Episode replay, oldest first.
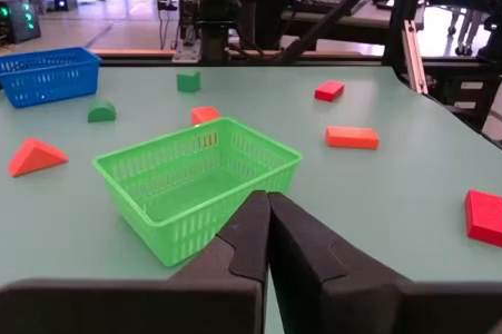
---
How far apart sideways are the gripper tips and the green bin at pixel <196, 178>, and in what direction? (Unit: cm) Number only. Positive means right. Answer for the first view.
-5
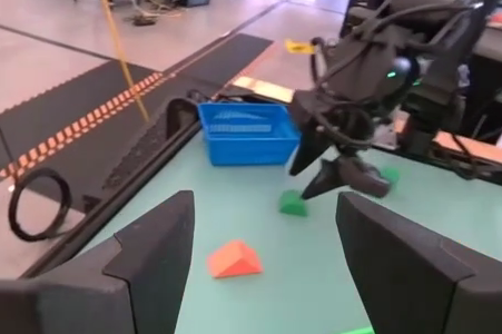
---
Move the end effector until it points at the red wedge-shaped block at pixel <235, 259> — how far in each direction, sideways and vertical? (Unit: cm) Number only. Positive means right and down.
-1, 19
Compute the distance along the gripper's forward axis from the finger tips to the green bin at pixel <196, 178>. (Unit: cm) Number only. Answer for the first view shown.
25
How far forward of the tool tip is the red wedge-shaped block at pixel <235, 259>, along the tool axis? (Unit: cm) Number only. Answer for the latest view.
23
